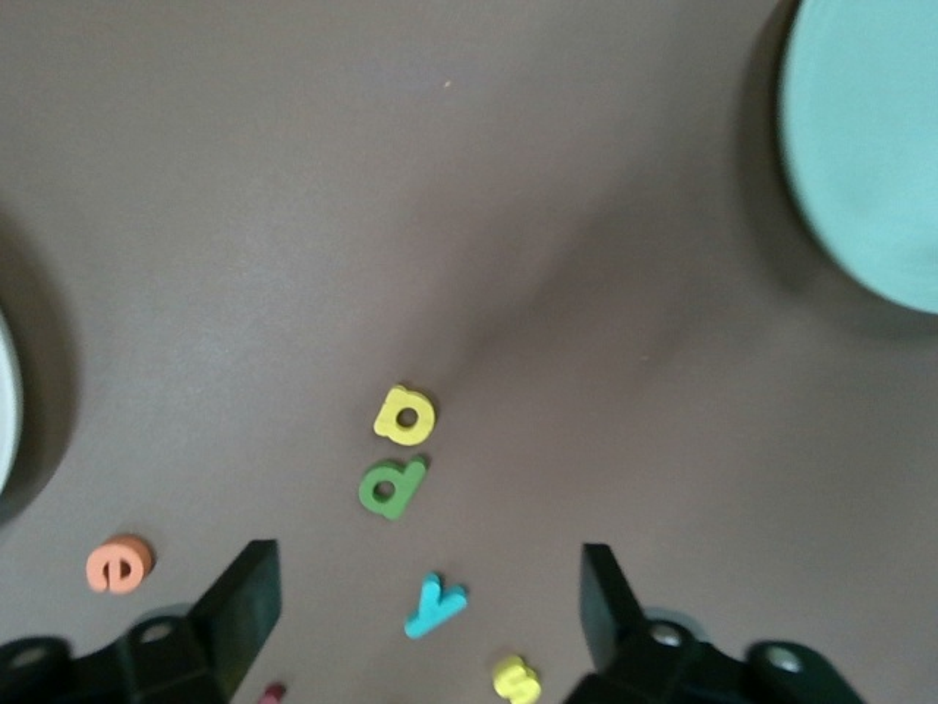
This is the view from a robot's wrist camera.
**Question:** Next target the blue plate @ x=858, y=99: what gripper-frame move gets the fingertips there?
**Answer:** Travel 18.5 centimetres to the right, 16.3 centimetres up and 10.7 centimetres forward.

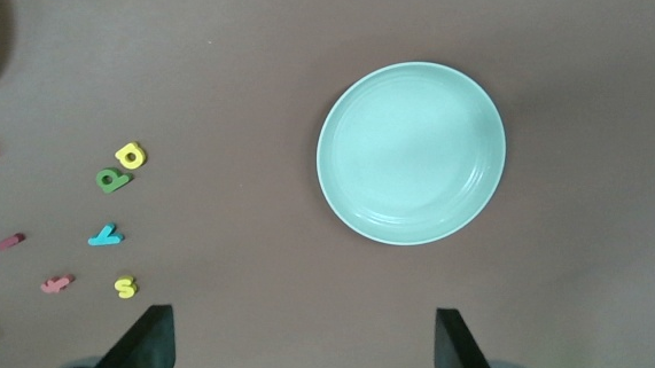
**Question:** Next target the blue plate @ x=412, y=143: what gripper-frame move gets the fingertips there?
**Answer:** Travel 9.4 centimetres to the right, 3.7 centimetres up and 31.7 centimetres forward.

